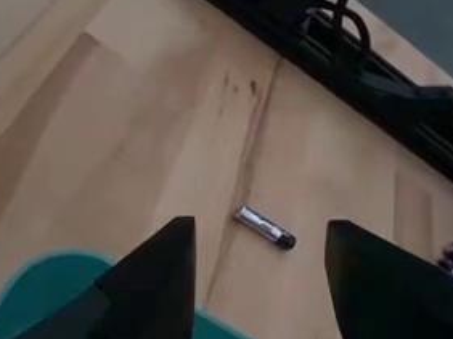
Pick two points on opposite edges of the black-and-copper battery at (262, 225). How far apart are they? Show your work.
True span ≈ 4.5 cm
Edge pixels: (236, 209), (293, 245)
Span in the image = √((293 − 236)² + (245 − 209)²) = 67 px
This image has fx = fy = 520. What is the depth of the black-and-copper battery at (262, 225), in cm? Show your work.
Distance = focal length × true span ÷ span in the image = 520 × 4.5 ÷ 67 = 34.9 cm
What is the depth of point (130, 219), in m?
0.286
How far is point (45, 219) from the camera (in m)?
0.260
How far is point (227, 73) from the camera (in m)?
0.397
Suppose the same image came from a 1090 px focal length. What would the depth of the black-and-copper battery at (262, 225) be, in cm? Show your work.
Distance = focal length × true span ÷ span in the image = 1090 × 4.5 ÷ 67 = 73.2 cm
